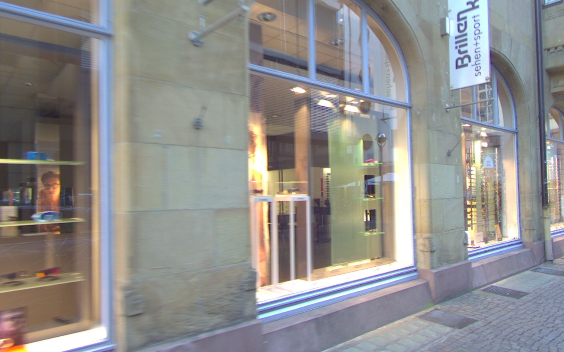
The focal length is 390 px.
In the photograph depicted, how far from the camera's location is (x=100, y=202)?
258cm

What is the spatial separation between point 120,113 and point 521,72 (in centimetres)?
756

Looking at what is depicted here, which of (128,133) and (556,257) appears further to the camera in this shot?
(556,257)

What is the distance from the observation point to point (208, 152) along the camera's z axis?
2.90 m

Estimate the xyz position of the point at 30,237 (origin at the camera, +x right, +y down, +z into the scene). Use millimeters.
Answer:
(-2223, 526, 3300)

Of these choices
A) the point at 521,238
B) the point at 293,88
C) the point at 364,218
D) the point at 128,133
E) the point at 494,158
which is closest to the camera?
the point at 128,133

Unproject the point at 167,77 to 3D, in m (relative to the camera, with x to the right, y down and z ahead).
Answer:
(-0.81, -0.67, 2.70)

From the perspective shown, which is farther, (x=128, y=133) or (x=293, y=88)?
(x=293, y=88)

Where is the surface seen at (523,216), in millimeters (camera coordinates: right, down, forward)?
(4638, 759, 7806)

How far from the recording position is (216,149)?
9.70ft

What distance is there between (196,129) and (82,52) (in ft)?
3.12

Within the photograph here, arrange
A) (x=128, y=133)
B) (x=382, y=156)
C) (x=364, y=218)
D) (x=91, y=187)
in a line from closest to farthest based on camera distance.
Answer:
(x=128, y=133) < (x=91, y=187) < (x=364, y=218) < (x=382, y=156)

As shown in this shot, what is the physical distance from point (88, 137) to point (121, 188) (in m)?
0.54

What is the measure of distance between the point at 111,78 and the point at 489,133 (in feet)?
24.0

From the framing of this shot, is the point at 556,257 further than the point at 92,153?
Yes

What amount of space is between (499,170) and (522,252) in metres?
1.62

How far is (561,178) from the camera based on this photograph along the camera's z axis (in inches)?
427

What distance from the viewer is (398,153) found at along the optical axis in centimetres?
548

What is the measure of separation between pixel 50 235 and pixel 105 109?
1.52 m

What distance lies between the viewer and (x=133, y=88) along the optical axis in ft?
8.36

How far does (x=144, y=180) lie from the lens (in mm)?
2556

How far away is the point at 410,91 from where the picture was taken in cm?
526

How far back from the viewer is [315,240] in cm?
1248
